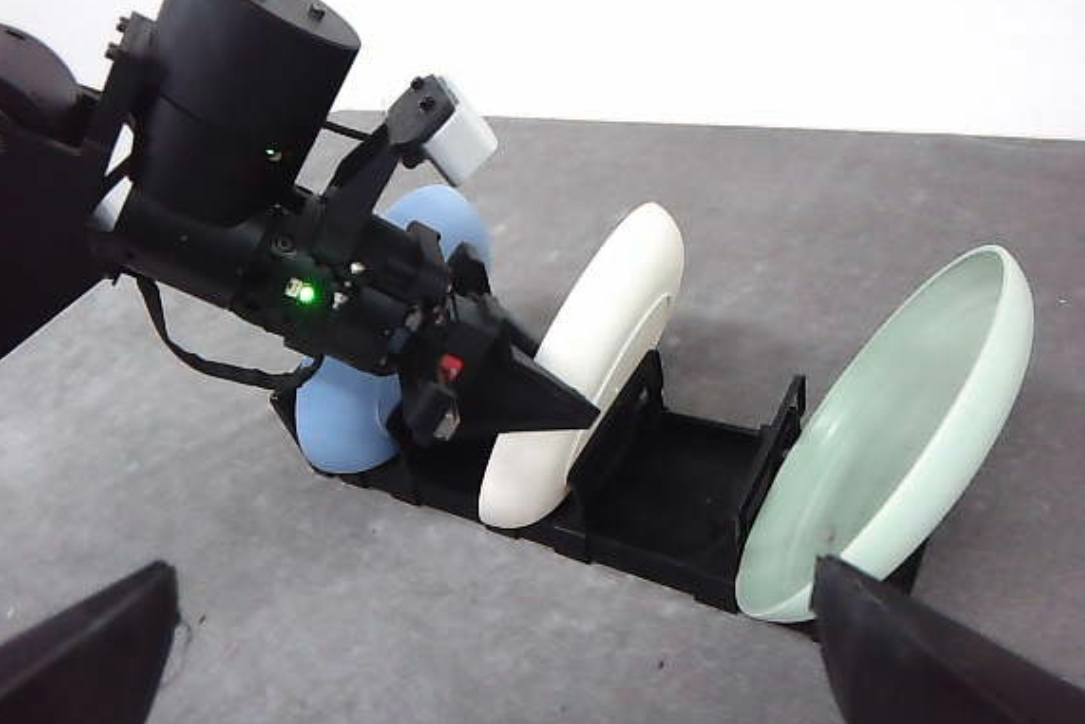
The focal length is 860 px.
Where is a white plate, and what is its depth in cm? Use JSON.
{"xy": [612, 318], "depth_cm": 38.6}
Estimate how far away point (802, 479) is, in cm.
47.8
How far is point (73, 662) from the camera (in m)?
0.085
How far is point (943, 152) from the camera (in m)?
0.692
